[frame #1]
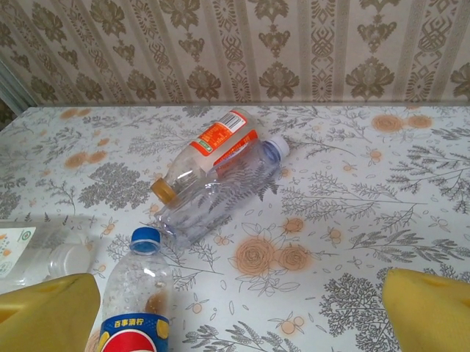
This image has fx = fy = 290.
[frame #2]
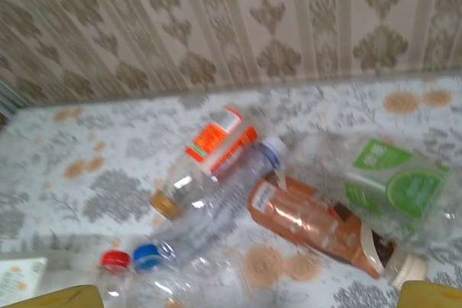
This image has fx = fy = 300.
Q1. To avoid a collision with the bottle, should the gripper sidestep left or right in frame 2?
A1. left

